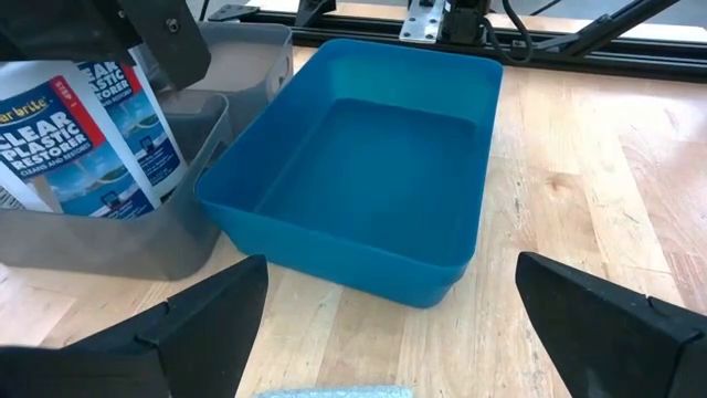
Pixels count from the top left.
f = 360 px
How far is point x=376, y=261 from where the picture was taken? No need to be exact. Tell me briefly.
Point x=376, y=261 sits about 8 inches away.

Check whether the distance from the camera to point x=129, y=323 exceeds 2 inches. (Y/N)
Y

Which is the more faraway one, point x=517, y=145 or point x=313, y=43? Tell me briefly.
Point x=313, y=43, by depth.

